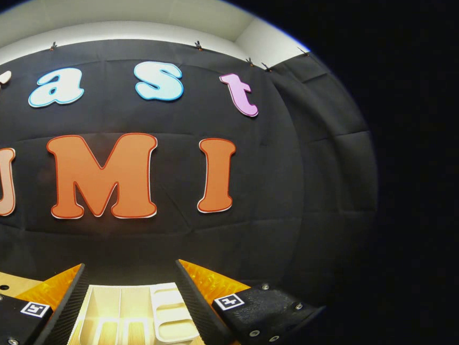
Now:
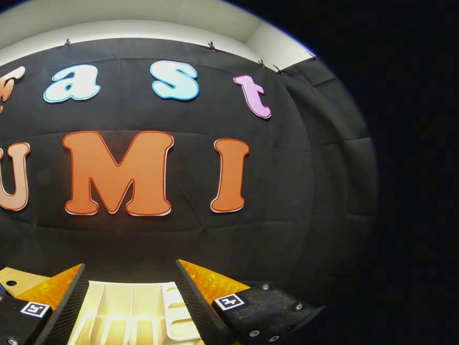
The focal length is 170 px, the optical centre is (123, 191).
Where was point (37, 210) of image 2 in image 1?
[24, 214]
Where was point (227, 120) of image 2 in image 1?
[212, 120]
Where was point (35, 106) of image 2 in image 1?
[21, 111]
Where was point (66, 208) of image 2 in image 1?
[53, 212]
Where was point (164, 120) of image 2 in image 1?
[148, 121]
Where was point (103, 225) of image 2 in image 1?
[89, 229]
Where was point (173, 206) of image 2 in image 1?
[158, 207]
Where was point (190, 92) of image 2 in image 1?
[174, 92]
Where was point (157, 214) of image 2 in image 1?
[143, 216]
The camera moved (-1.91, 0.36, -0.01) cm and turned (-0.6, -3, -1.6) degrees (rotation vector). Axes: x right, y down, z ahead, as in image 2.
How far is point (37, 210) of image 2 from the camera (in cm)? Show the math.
Match in image 1: (24, 214)
Lens distortion: too large to triangulate
Depth ~ 55.6 cm
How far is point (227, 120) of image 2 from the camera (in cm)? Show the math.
Match in image 1: (212, 120)
Lens distortion: too large to triangulate
Depth ~ 42.7 cm
